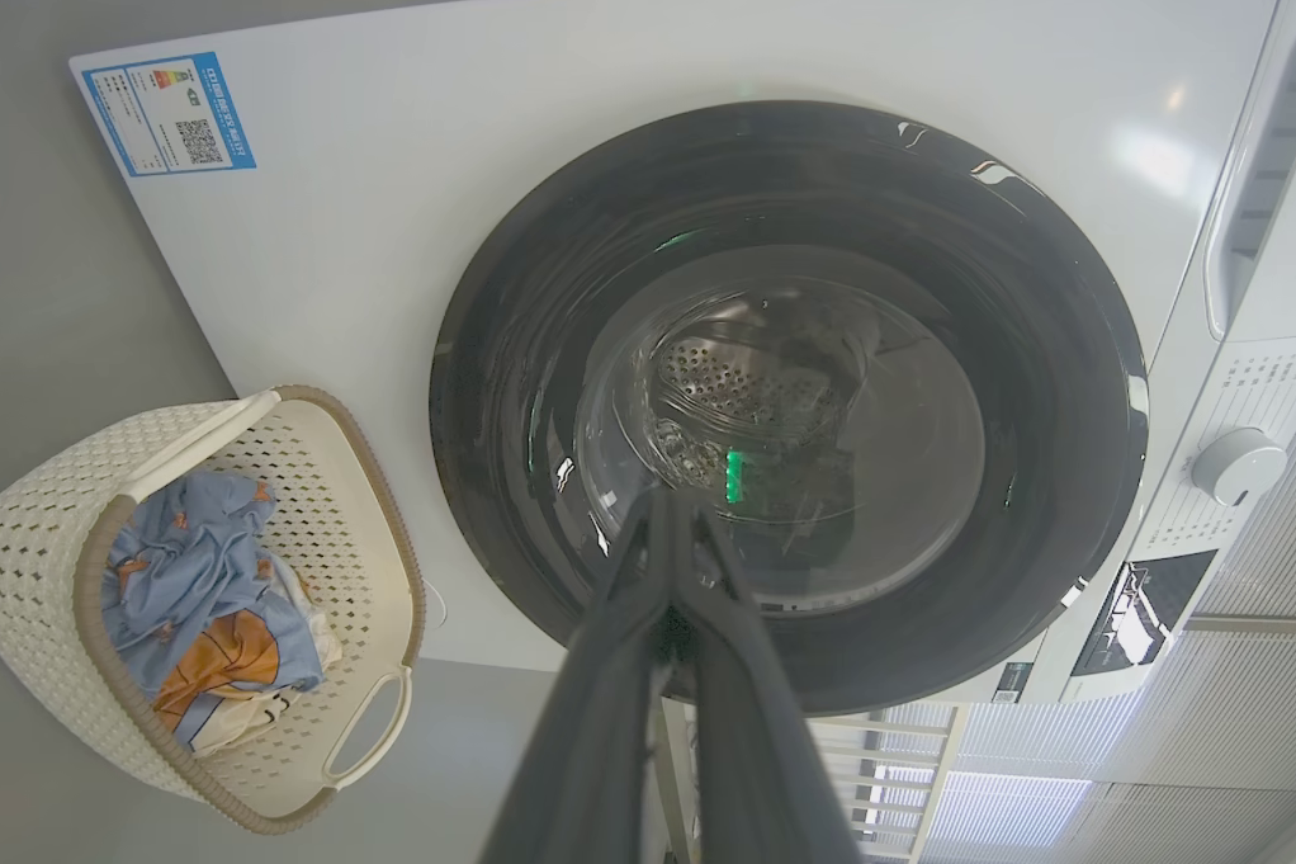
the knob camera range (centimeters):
39.2
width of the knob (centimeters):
5.0
